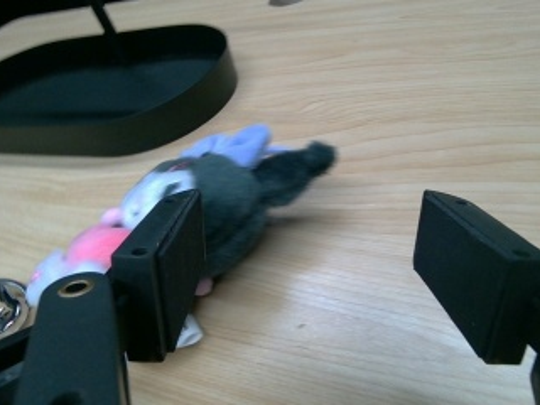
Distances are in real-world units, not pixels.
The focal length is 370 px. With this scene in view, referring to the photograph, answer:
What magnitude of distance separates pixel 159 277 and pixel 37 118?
34.9 centimetres

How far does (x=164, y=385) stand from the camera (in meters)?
0.15

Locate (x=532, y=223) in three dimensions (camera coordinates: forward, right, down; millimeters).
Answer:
(156, 114, 9)

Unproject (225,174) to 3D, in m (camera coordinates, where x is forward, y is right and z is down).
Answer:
(0.149, -0.018, -0.011)

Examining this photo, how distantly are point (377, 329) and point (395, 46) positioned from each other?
0.772ft

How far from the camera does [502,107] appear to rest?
211mm

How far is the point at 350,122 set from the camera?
0.23 meters

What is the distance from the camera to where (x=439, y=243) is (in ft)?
0.29

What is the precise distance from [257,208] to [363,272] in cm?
5.4

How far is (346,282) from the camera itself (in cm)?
15.8

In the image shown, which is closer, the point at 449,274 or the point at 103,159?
the point at 449,274

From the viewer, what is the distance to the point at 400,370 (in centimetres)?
12.9

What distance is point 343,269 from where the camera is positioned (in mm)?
163

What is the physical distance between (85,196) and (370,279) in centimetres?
19.3

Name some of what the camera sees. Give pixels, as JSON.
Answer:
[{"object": "doll", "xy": [208, 198]}]

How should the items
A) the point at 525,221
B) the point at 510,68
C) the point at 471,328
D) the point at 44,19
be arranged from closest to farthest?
the point at 471,328
the point at 525,221
the point at 510,68
the point at 44,19

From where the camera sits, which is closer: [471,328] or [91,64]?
[471,328]

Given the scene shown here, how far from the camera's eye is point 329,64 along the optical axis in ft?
0.96
